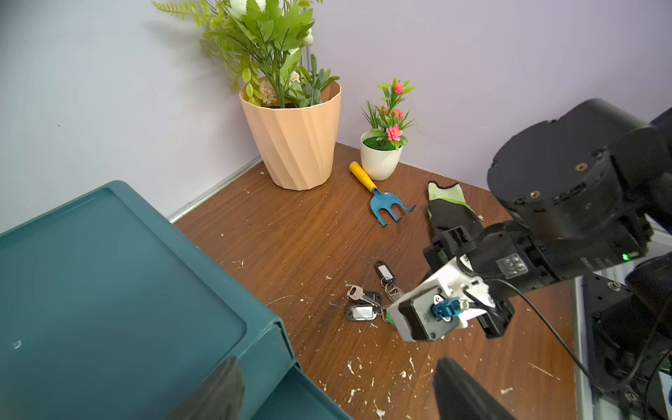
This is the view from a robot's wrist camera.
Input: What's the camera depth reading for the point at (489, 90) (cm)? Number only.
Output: 47.2
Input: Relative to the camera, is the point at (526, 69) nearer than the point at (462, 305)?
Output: No
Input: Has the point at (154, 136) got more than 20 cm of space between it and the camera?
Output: Yes
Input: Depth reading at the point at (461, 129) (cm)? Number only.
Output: 53.8
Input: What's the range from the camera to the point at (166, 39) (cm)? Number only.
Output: 38.9
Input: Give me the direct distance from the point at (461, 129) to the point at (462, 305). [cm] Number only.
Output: 48.7
